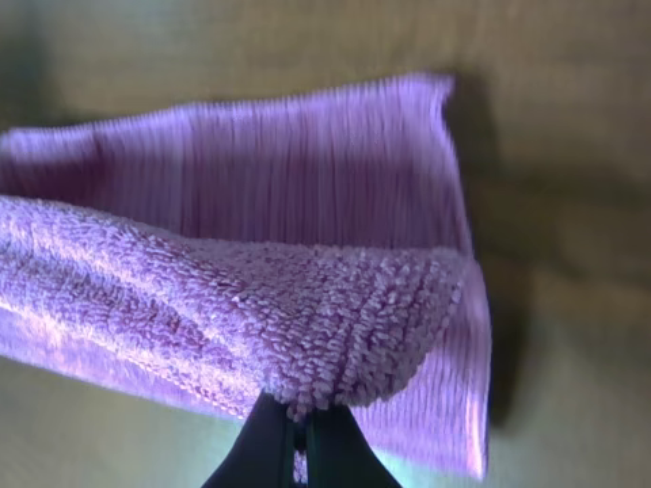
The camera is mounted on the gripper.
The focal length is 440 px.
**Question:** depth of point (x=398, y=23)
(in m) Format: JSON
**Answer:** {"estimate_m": 0.172}

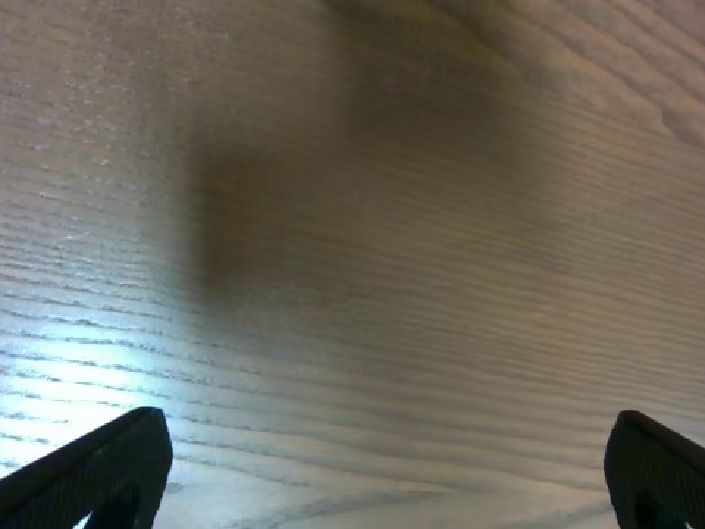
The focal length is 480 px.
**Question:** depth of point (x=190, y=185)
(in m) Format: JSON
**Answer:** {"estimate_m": 0.169}

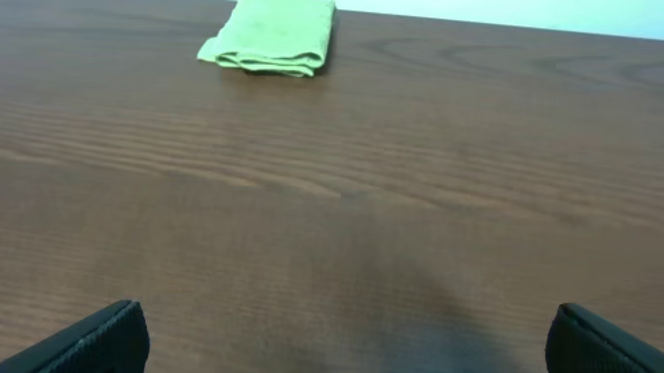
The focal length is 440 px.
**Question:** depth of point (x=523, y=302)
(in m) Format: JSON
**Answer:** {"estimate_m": 0.267}

